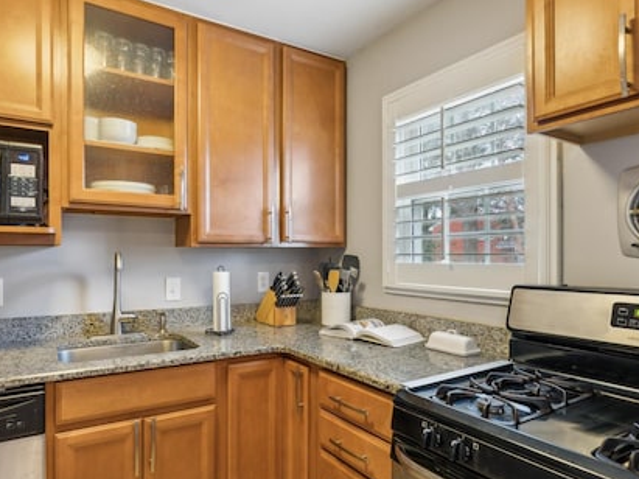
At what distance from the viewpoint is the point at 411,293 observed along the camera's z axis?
2011 millimetres

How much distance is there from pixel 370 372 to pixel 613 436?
0.62m

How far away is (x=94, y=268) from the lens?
6.31ft

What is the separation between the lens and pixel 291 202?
2227 millimetres

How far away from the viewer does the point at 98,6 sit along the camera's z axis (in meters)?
1.72

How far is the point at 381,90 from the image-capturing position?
2226 mm

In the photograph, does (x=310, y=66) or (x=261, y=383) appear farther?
(x=310, y=66)

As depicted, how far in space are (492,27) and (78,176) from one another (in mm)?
1729

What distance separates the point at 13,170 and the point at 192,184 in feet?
2.32

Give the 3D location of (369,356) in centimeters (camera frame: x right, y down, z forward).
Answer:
(18, 44, 158)

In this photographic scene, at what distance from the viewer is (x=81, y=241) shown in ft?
6.23

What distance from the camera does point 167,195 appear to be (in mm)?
1866

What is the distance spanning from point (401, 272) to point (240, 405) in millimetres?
958

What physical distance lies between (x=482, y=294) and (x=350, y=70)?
4.71ft

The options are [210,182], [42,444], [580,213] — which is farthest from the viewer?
[210,182]

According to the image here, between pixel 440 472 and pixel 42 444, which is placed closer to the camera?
pixel 440 472

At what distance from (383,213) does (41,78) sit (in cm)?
160

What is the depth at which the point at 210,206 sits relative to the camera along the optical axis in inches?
77.5

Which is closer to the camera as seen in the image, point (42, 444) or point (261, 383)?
point (42, 444)

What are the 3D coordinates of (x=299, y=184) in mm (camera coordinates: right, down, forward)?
(-118, -289, 2256)

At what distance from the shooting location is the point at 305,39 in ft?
7.24

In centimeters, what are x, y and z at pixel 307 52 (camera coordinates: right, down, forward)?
(-8, -100, 230)

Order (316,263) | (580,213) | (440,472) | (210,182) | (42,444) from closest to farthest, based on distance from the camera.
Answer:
(440,472), (42,444), (580,213), (210,182), (316,263)
